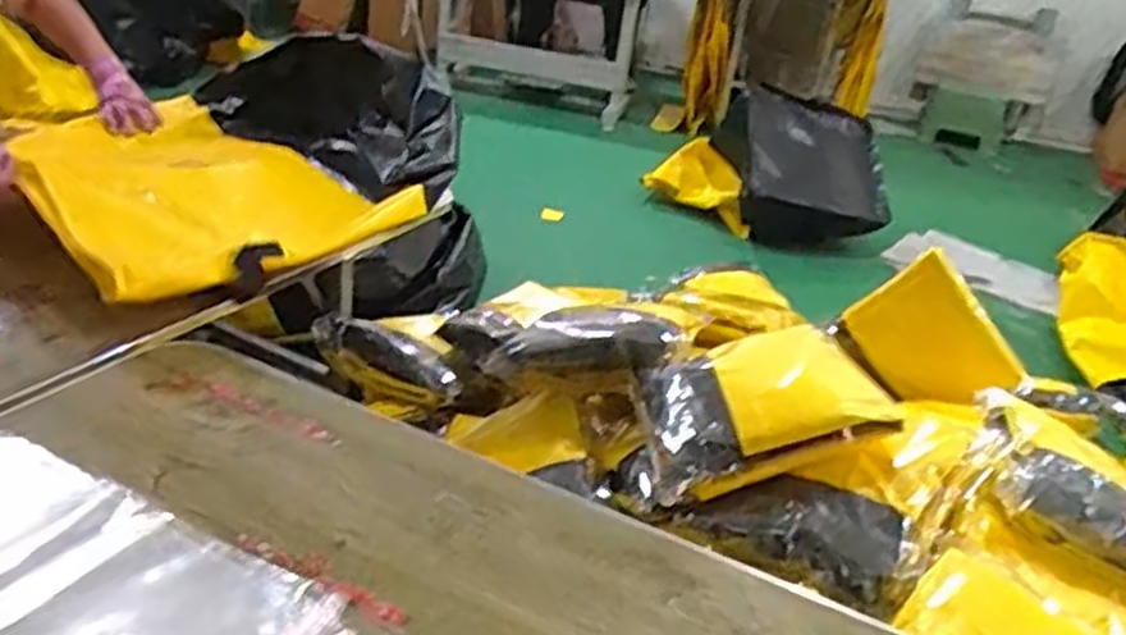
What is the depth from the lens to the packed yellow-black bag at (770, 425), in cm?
115.3
